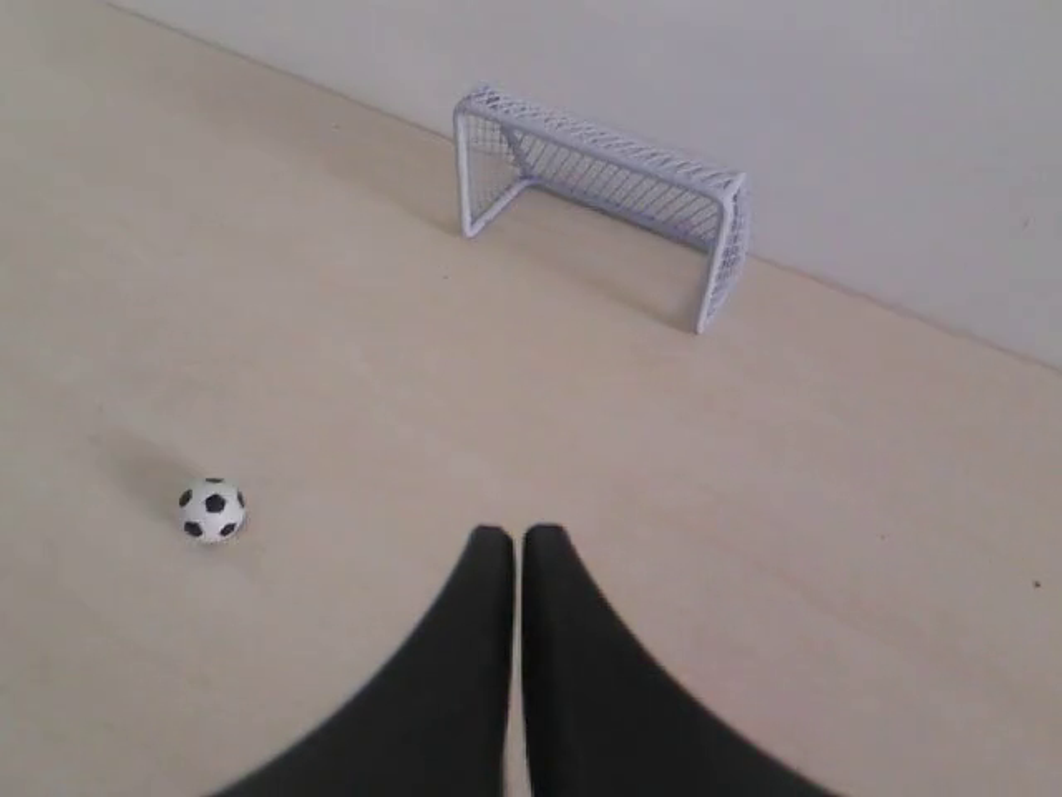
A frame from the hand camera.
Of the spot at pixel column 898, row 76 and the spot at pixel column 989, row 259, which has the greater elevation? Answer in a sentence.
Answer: It's the spot at pixel column 898, row 76.
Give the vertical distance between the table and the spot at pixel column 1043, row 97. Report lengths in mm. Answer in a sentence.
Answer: Its height is 181 millimeters.
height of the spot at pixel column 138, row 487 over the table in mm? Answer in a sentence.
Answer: Its height is 0 millimeters.
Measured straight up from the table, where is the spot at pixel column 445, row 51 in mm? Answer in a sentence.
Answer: It's 86 millimeters up.
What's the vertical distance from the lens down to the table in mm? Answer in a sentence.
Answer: It's 422 millimeters up.
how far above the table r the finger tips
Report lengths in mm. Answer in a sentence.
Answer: The tips are 310 millimeters up.
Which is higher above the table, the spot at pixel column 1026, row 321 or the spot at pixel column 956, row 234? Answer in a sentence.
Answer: The spot at pixel column 956, row 234 is higher.
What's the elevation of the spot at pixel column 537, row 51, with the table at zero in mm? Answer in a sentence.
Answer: It's 112 millimeters up.
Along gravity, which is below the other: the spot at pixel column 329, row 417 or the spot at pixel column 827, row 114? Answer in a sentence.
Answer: It's the spot at pixel column 329, row 417.
